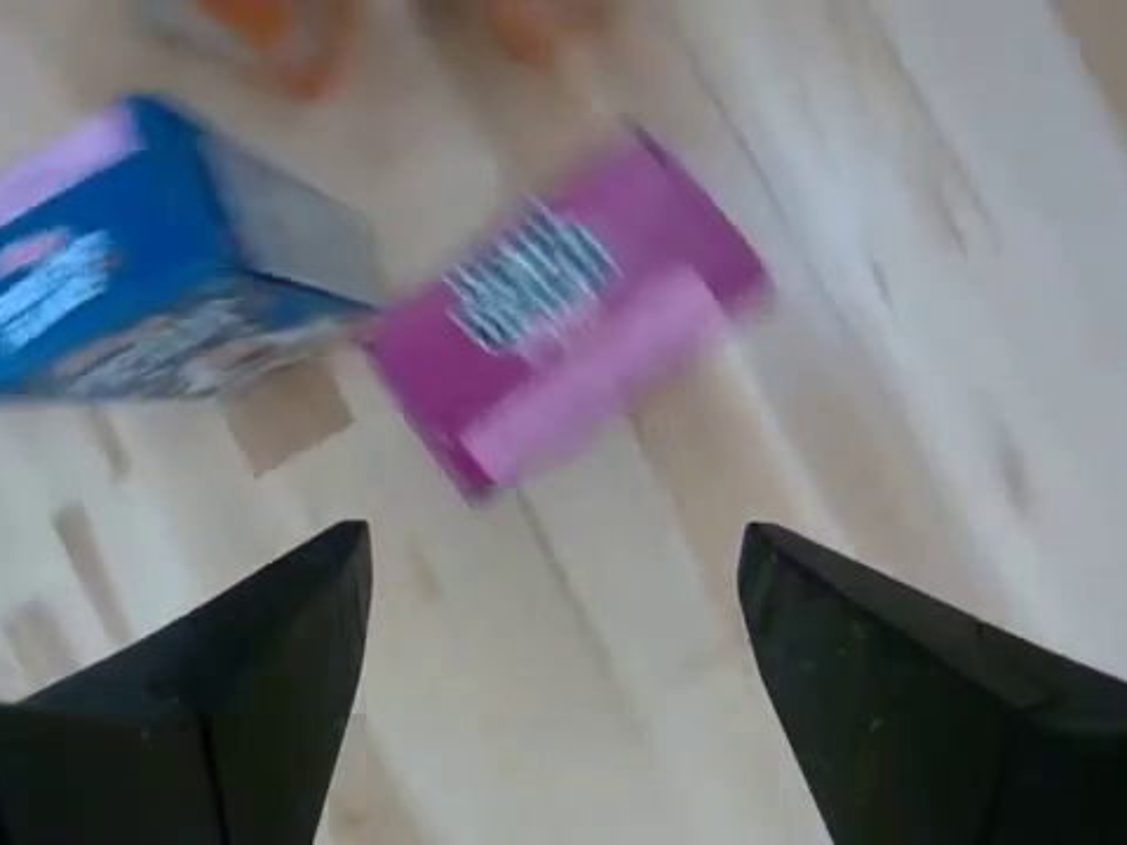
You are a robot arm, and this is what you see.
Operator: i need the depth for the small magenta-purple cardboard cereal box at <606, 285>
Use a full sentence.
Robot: The distance from the camera to the small magenta-purple cardboard cereal box at <606, 285> is 5.6 in.
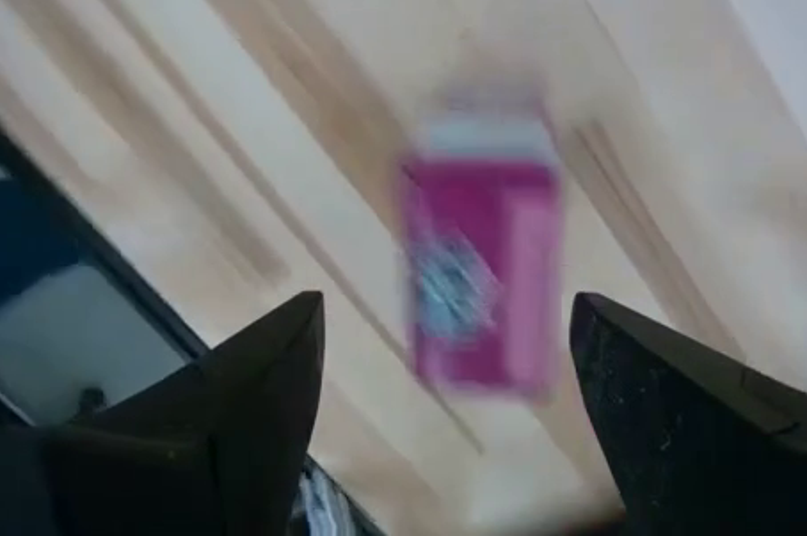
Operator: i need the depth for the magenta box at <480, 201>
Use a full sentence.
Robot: The distance from the camera to the magenta box at <480, 201> is 5.9 in.
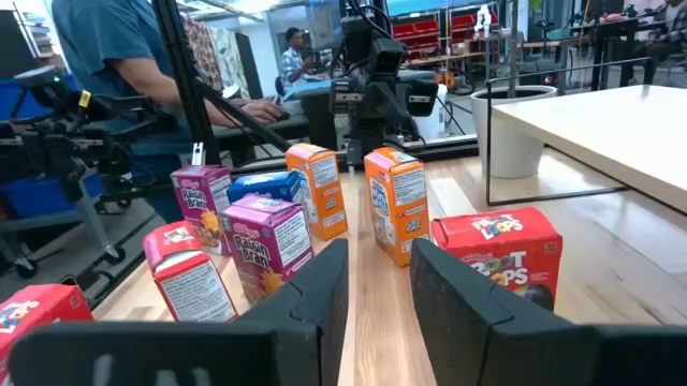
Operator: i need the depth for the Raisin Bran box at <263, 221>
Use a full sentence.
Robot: The distance from the camera to the Raisin Bran box at <263, 221> is 11.2 in.
